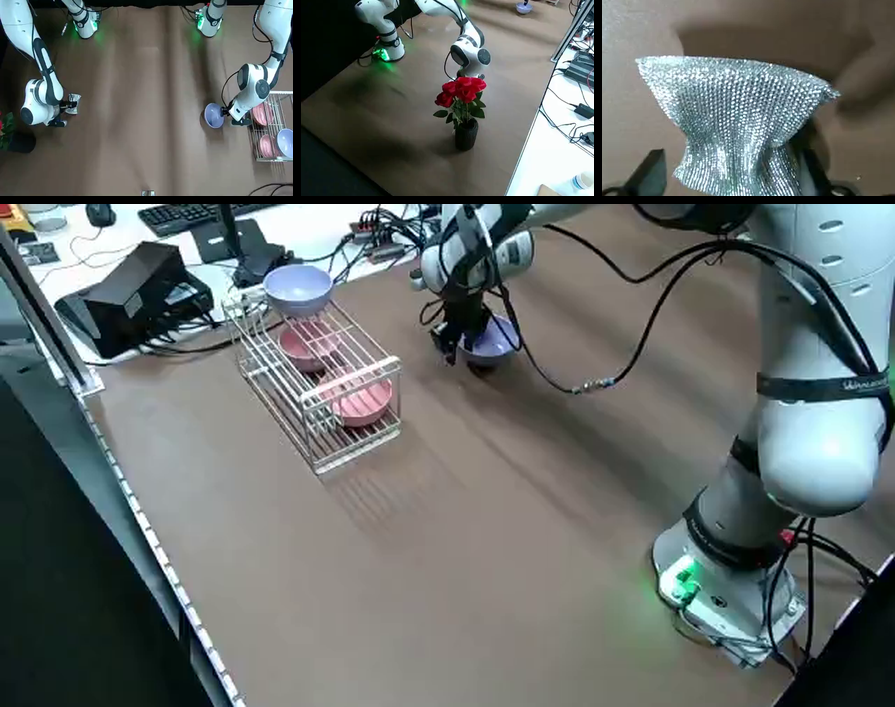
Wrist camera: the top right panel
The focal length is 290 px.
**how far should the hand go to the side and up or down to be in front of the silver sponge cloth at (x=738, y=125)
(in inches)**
right: 0.1; up: 0.8

